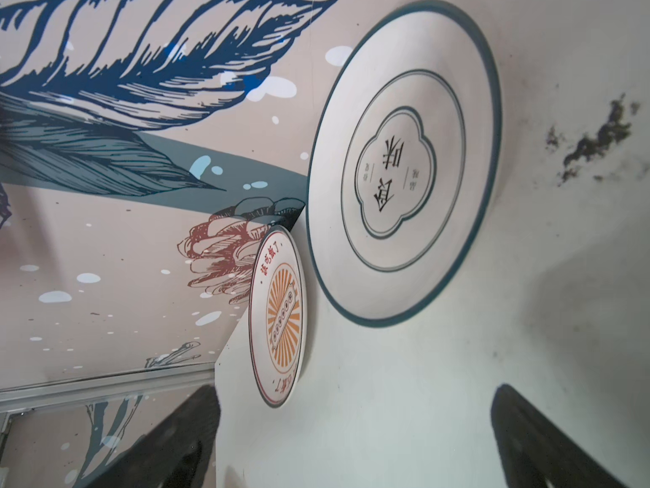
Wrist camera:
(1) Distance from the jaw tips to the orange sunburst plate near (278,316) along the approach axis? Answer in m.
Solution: To be level with the orange sunburst plate near (278,316), the gripper must still advance 0.19 m.
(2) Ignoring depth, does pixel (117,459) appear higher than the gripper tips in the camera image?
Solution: No.
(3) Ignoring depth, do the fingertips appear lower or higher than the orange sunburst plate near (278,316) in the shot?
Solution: In the shot, the fingertips appear lower than the orange sunburst plate near (278,316).
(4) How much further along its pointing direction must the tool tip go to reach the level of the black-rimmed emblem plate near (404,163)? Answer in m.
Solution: Along where the gripper points, the separation between its tips and the black-rimmed emblem plate near (404,163) is 0.11 m.
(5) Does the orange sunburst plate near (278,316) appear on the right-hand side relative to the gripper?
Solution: no
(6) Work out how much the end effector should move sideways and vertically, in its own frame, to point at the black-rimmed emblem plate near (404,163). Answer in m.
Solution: To center the black-rimmed emblem plate near (404,163) on the tool axis, the gripper moves 0.03 m to the right and 0.05 m up.
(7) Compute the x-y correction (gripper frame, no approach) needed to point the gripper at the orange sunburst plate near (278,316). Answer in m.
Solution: The sideways and vertical offset from the gripper's axis to the orange sunburst plate near (278,316) is 0.09 m to the left and 0.14 m down.
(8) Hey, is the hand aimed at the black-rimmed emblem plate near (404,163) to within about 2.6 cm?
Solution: no
